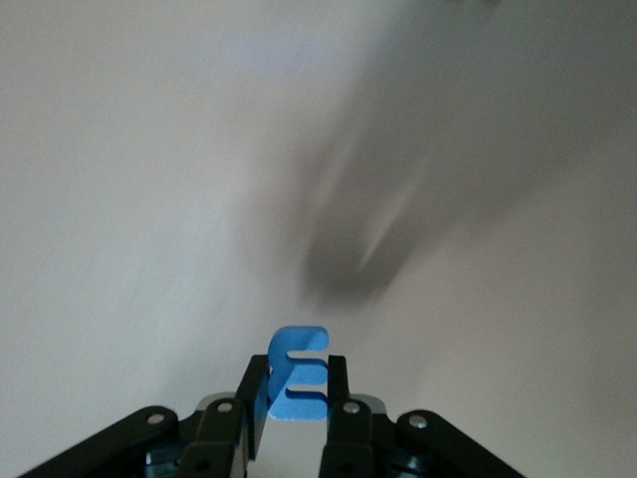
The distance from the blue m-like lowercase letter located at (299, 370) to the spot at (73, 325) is 13 cm.
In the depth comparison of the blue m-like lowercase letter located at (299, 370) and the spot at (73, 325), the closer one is the blue m-like lowercase letter located at (299, 370).
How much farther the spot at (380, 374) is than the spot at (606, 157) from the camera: 4 cm.
